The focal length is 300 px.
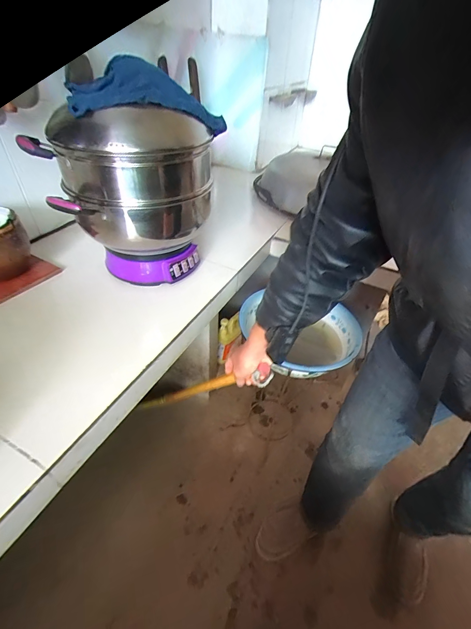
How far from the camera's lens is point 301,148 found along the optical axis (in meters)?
1.970

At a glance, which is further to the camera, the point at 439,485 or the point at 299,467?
the point at 299,467

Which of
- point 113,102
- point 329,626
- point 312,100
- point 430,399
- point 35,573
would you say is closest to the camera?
point 430,399

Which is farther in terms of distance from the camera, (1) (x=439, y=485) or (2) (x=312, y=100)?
(2) (x=312, y=100)

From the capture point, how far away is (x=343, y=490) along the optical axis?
756 millimetres

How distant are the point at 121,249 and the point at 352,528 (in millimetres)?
1083

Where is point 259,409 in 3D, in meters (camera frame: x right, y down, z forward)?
(0.102, 0.410, 1.310)

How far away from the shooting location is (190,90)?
130.9 cm

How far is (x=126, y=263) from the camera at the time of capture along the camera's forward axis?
0.743m

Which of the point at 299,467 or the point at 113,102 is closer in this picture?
the point at 113,102

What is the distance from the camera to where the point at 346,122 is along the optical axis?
217.0 centimetres

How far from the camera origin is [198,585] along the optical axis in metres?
0.876

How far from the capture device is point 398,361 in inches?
21.05

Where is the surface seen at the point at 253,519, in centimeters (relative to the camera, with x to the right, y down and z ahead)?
(5.9, 67.4, 99.5)

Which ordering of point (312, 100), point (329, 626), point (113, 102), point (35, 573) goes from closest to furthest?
point (113, 102) → point (329, 626) → point (35, 573) → point (312, 100)

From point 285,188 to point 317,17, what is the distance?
1119mm

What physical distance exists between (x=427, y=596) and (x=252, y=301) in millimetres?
988

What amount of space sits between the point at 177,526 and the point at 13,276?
2.961ft

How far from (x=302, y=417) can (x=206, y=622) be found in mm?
724

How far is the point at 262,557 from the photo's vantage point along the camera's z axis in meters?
0.927

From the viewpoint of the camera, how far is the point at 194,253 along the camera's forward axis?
2.651ft

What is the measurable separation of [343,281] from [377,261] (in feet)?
0.193

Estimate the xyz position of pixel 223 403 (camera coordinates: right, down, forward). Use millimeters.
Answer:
(-54, 390, 1329)
